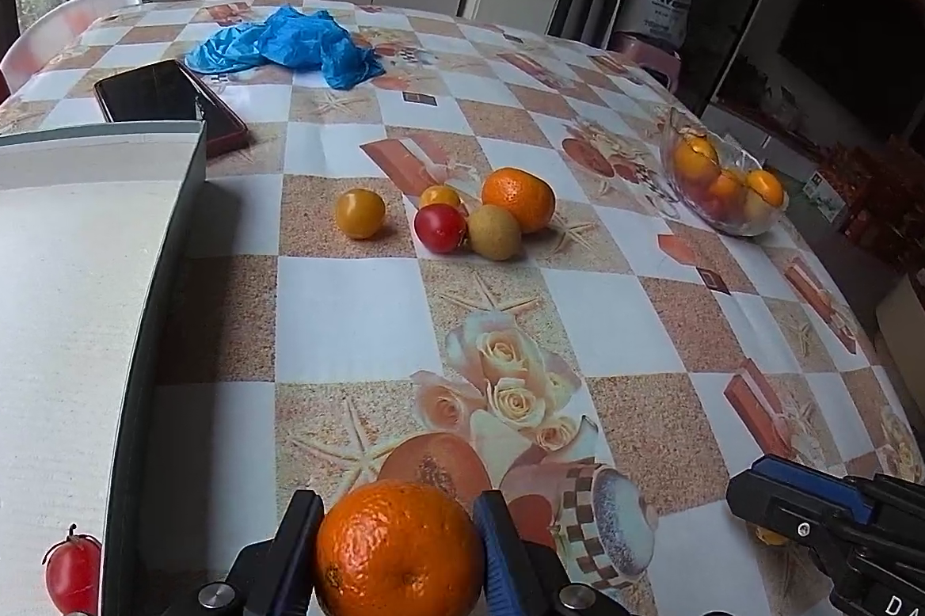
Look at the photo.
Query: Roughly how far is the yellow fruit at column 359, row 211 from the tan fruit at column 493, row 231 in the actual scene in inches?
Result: 2.4
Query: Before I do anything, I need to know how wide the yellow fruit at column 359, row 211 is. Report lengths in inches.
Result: 0.9
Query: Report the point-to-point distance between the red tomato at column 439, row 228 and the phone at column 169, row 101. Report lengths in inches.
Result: 8.4
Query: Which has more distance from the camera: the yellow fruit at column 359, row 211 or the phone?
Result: phone
